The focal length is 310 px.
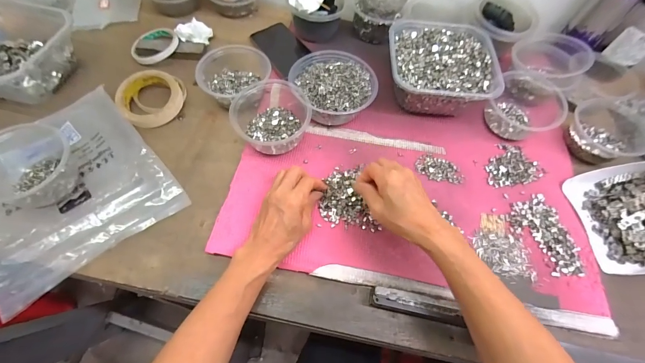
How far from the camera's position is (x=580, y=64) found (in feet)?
1.680

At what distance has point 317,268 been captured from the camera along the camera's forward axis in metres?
0.395

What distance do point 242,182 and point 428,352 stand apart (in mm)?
328

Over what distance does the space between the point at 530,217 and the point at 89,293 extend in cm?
122.1

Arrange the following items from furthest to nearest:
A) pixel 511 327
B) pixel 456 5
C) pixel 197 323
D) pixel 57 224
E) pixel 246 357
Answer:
pixel 246 357, pixel 456 5, pixel 57 224, pixel 197 323, pixel 511 327

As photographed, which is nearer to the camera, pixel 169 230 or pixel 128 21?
pixel 169 230

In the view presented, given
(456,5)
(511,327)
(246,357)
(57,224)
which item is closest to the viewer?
(511,327)

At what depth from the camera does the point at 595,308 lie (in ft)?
1.283

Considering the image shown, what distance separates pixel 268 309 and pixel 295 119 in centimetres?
27.9

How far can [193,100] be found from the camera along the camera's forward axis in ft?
1.724

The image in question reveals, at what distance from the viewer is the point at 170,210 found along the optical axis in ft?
1.399

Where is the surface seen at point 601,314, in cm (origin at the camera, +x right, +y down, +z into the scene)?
(35.1, 16.8, 38.5)

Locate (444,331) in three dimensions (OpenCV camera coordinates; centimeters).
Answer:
(15.2, 18.7, 38.2)

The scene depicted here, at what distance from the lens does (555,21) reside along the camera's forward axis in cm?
59.7

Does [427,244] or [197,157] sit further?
[197,157]

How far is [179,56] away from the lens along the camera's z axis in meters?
0.557

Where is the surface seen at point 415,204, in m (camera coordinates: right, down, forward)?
(0.103, 0.026, 0.337)

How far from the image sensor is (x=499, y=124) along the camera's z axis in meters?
0.516

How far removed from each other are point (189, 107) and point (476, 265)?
48.2 cm

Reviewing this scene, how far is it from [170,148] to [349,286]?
33.5 cm

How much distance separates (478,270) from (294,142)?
0.294m

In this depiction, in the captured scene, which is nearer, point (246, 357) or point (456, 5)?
point (456, 5)

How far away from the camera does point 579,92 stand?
0.563 m
